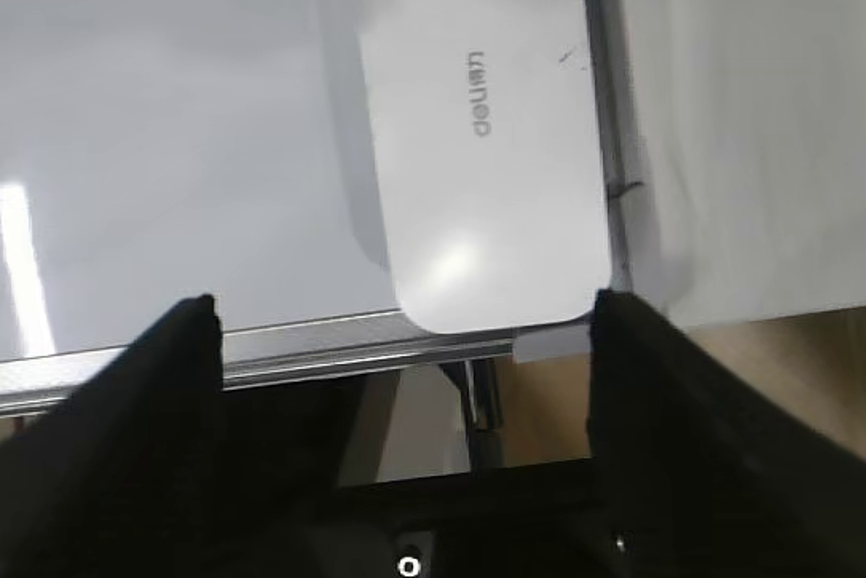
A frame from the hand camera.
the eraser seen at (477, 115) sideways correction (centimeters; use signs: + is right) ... +2
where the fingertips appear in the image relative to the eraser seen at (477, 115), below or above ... below
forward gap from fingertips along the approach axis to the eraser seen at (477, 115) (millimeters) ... 96
